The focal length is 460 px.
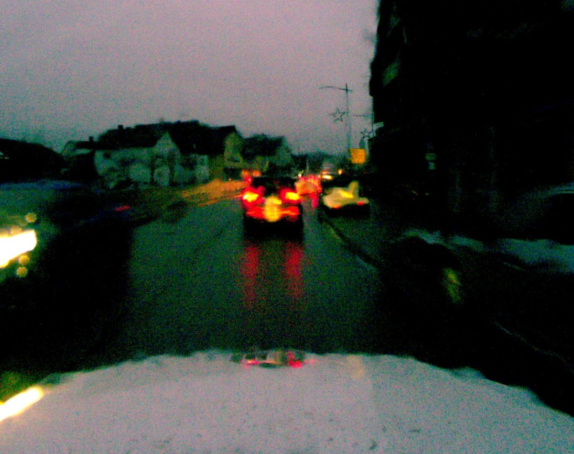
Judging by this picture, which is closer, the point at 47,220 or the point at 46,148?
the point at 47,220

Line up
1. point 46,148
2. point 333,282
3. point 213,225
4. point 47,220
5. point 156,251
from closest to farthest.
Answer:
point 47,220, point 333,282, point 156,251, point 213,225, point 46,148

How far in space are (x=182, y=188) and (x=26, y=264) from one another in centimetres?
2207

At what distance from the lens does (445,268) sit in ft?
17.5

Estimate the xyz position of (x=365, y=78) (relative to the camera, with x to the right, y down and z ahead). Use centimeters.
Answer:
(122, -233, 722)

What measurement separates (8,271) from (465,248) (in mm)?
4714

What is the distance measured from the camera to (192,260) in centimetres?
869

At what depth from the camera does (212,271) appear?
7682 millimetres

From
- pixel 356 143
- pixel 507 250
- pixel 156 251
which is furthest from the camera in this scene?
pixel 356 143

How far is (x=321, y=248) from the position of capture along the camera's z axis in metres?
10.1

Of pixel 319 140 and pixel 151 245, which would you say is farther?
pixel 319 140

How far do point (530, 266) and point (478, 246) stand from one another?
3.36 ft

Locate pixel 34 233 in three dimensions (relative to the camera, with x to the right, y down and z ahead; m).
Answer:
(-2.89, 0.07, 5.14)

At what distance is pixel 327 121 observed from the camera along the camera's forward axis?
161 ft

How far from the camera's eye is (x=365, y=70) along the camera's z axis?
7124 mm

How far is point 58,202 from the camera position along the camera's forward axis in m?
6.59

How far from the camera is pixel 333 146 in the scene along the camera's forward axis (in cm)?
4952

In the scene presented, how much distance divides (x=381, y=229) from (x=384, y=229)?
1.04 ft

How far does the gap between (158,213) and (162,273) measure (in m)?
12.0

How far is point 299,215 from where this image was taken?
43.1 ft

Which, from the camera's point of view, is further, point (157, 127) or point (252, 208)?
point (157, 127)

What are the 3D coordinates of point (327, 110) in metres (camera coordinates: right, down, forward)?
(4.13, -12.27, 48.80)

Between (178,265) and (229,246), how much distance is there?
2468mm
